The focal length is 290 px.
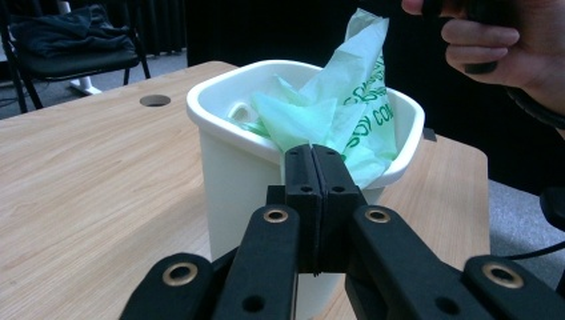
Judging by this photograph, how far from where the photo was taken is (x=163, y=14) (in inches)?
92.47

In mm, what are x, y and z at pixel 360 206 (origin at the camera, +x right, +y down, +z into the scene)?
(21, 12, 78)

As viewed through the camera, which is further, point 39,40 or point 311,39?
point 311,39

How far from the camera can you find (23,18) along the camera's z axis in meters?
1.027

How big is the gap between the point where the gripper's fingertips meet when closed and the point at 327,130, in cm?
4.6

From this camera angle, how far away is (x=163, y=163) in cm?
35.9

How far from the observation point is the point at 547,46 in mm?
230

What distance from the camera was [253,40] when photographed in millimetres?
1508

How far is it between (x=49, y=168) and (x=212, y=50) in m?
1.334

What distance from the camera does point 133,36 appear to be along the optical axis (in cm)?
121.3

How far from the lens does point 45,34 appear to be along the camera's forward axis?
1.016 meters

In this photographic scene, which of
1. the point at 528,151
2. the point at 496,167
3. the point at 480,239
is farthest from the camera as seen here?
the point at 496,167

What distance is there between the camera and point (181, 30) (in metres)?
2.538

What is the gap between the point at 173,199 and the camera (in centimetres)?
31.1

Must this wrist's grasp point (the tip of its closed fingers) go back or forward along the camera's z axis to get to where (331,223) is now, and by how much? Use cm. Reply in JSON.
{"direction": "back", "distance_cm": 3.4}

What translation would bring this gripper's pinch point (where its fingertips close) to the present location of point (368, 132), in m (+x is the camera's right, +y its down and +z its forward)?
(0.038, -0.023, 0.048)

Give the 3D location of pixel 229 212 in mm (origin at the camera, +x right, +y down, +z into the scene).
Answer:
(-32, 32, 175)

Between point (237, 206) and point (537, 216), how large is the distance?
1673 mm

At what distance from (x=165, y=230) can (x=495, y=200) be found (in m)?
1.576

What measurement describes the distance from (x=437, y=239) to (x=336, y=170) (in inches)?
11.02

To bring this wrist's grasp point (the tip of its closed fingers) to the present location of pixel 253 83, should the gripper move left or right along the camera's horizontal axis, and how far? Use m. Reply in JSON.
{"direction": "left", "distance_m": 0.031}

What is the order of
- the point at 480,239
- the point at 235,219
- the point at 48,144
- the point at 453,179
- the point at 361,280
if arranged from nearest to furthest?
the point at 361,280
the point at 235,219
the point at 480,239
the point at 48,144
the point at 453,179

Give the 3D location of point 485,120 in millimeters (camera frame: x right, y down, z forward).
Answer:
(812, -159, 1148)

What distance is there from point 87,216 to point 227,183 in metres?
0.199

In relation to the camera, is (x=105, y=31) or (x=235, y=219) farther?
(x=105, y=31)

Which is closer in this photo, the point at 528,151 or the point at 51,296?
the point at 51,296

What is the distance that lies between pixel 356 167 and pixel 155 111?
16.46 inches
